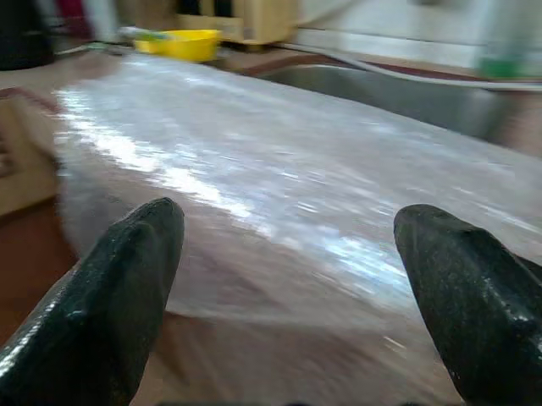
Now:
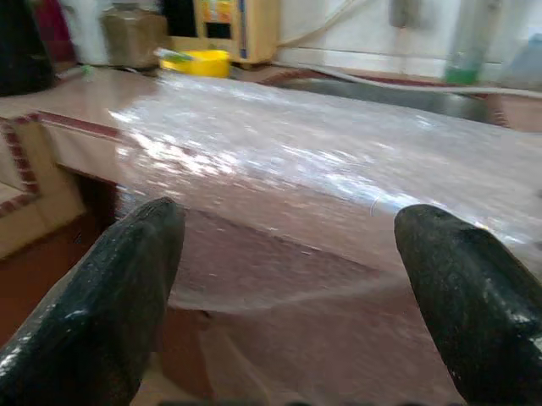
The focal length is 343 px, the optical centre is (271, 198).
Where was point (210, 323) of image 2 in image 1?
[174, 317]
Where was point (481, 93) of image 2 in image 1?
[515, 90]
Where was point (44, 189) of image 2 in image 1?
[19, 163]
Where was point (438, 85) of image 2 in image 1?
[466, 79]
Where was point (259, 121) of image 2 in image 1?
[183, 112]
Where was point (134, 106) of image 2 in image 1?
[83, 87]
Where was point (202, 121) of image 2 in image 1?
[129, 108]
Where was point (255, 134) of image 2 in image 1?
[167, 127]
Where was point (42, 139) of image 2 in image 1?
[15, 115]
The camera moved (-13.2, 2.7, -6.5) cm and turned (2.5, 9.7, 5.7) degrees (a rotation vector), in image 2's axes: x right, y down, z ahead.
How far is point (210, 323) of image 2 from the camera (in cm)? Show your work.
Match in image 1: (174, 317)
Lens distortion: small
Corrected for the turn = (174, 317) rotated by (-2.5, -9.7, -5.7) degrees = (120, 355)
Parallax in x = 120 - 210 = -90 px
Pixels from centre = 120 - 271 = -151 px
Depth = (focal length * move right - pixels from centre * move ahead) / parallax = (343 * (-13.2) - (-151) * (-6.5)) / (-90) = (-4527.6 - 981.5) / (-90) = -5509.1 / (-90) = 61.2 cm
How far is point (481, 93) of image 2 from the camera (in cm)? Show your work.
Match in image 1: (515, 90)
Lens distortion: small
Corrected for the turn = (515, 90) rotated by (-2.5, -9.7, -5.7) degrees = (424, 97)
Parallax in x = 424 - 481 = -57 px
Pixels from centre = 424 - 271 = 153 px
Depth = (focal length * move right - pixels from centre * move ahead) / parallax = (343 * (-13.2) - 153 * (-6.5)) / (-57) = (-4527.6 - (-994.5)) / (-57) = -3533.1 / (-57) = 62.0 cm
